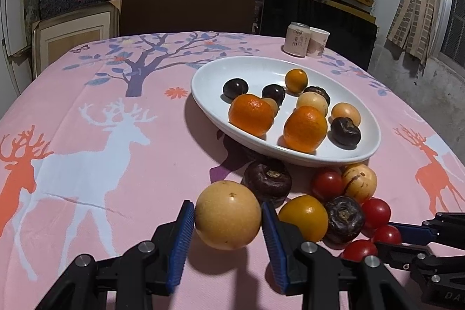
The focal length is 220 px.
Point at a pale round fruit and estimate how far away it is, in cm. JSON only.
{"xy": [228, 214], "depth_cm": 10.6}
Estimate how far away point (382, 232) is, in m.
0.137
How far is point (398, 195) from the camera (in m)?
0.197
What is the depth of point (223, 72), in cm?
31.0
